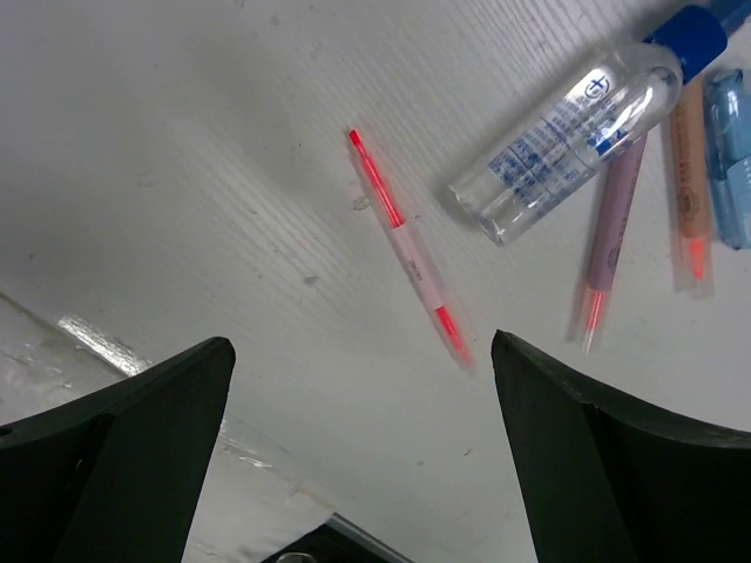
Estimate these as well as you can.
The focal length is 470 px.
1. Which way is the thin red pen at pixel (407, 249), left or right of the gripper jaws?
right
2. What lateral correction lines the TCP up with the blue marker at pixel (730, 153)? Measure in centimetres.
right: 15.6 cm
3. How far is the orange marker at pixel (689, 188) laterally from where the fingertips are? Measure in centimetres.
right: 14.5 cm
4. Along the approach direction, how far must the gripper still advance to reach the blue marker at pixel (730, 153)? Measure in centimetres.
about 8.6 cm
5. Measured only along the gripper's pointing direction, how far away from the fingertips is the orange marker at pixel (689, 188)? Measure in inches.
about 3.3 in
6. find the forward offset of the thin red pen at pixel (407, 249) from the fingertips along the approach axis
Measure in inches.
about 2.9 in
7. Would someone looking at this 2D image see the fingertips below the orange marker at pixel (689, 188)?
yes
